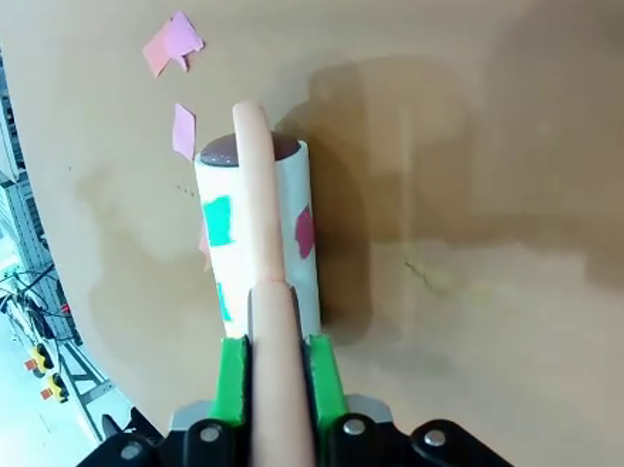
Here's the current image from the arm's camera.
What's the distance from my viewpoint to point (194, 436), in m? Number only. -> 0.105
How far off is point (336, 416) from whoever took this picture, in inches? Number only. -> 4.4
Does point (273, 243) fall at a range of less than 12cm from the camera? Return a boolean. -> False
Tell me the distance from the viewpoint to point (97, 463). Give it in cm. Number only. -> 9.6
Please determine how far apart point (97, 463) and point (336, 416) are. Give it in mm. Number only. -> 55
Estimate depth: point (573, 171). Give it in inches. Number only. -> 5.3
